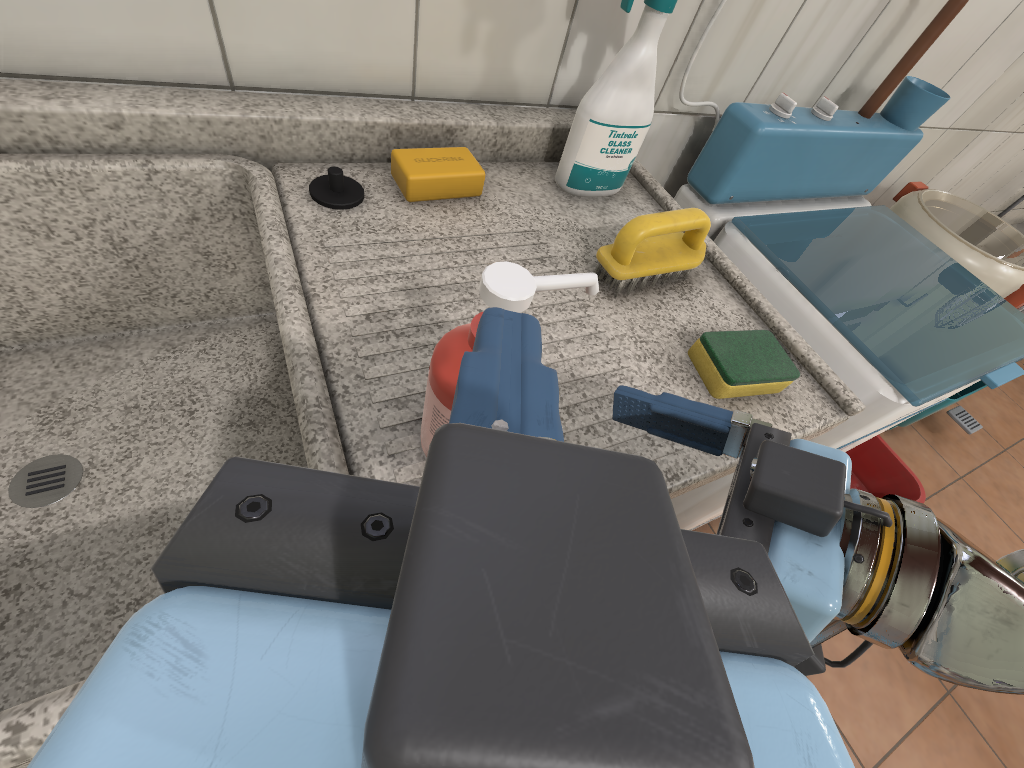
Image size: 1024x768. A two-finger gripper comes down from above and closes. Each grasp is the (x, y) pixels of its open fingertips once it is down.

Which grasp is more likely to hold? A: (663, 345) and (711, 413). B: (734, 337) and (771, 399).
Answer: B

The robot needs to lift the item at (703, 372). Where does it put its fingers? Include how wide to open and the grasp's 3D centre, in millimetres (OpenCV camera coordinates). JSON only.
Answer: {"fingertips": [[689, 341], [751, 402]], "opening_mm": 88, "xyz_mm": [218, -14, 460]}

